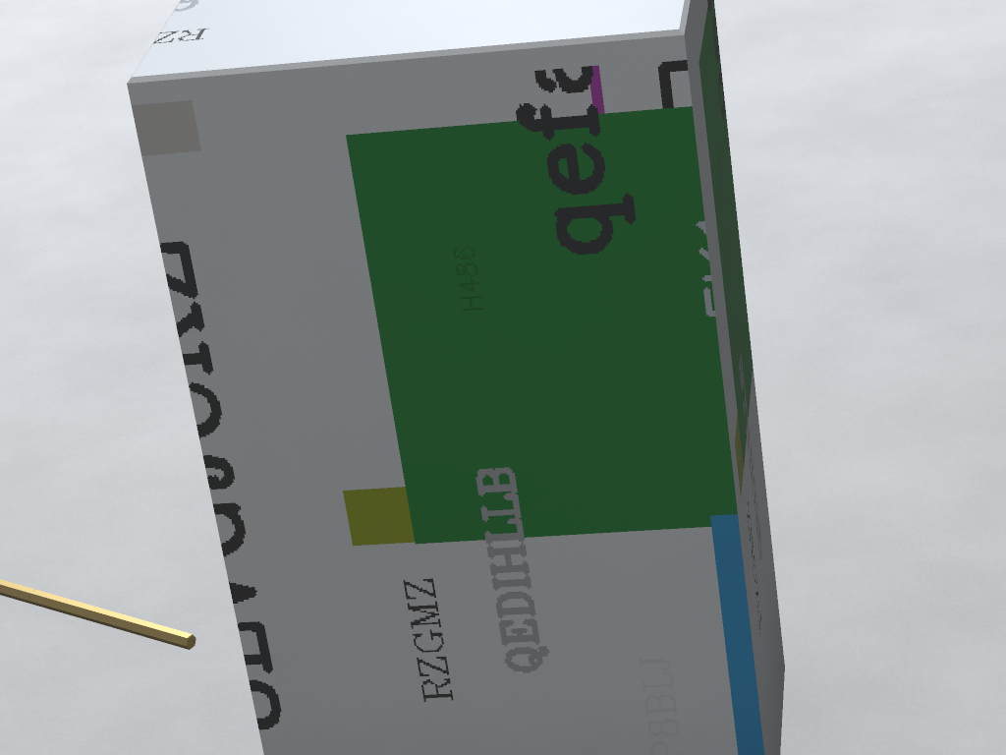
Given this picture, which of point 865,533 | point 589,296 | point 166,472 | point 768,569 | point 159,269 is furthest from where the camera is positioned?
point 159,269

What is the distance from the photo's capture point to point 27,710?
0.618 metres

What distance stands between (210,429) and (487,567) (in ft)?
0.183

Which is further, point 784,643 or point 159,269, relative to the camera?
point 159,269

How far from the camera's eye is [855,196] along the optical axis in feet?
2.649

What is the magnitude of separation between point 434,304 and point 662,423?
45 millimetres

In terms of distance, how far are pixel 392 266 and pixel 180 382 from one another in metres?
0.276

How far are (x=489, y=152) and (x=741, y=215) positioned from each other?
0.336m

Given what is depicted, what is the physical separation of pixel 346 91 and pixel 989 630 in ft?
0.662

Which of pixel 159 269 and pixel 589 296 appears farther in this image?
pixel 159 269

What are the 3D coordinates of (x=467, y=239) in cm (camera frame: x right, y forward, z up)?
(-0.6, 48.5, 2.4)

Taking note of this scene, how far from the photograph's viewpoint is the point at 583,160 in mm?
476

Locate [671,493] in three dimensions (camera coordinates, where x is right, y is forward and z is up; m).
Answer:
(0.030, 0.503, -0.020)

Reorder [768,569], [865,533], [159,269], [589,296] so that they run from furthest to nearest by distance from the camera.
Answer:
[159,269]
[865,533]
[768,569]
[589,296]

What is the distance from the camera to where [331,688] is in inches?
20.87

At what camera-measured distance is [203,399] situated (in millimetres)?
505

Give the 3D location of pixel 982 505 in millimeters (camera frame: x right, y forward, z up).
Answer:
(108, 641, -29)

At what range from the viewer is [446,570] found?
515 mm

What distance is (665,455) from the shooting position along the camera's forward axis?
49.9 cm

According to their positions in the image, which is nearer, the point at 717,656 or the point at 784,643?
the point at 717,656

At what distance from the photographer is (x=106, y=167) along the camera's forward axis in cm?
90.8

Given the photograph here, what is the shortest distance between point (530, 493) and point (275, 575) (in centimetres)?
5.1

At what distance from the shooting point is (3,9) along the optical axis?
1.073 meters
